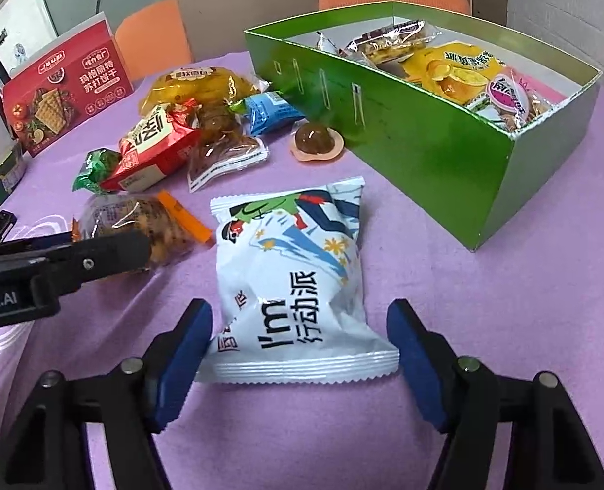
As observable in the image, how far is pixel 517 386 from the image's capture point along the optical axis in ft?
0.213

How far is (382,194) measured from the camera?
17.2 cm

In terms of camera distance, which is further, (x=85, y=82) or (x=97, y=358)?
(x=85, y=82)

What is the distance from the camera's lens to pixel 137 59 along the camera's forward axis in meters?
0.748

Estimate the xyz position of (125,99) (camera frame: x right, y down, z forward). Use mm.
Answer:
(-292, -235, 396)

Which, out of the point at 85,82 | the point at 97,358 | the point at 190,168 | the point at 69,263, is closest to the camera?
the point at 69,263

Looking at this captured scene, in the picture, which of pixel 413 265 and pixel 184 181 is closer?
pixel 413 265

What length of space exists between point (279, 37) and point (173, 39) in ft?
2.248

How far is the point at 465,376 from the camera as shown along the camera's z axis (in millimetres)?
69

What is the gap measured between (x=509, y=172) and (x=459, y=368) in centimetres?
7.7

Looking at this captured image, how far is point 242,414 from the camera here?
0.361 feet

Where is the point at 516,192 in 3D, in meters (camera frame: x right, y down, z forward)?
(0.104, -0.024, 0.119)

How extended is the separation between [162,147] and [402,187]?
16.4 centimetres

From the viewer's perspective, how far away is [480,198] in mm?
114

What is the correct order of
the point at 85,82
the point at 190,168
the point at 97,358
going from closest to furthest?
the point at 97,358, the point at 190,168, the point at 85,82

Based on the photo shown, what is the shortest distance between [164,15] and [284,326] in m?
1.002

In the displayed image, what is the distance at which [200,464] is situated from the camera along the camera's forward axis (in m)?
0.097

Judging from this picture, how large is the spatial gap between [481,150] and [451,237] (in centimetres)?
5.7

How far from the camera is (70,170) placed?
0.278 metres

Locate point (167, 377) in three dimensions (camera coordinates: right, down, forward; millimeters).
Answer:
(-37, 37, 72)

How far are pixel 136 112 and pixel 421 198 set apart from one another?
1.240 ft

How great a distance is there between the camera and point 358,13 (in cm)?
28.2

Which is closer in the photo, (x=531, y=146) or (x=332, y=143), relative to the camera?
(x=531, y=146)
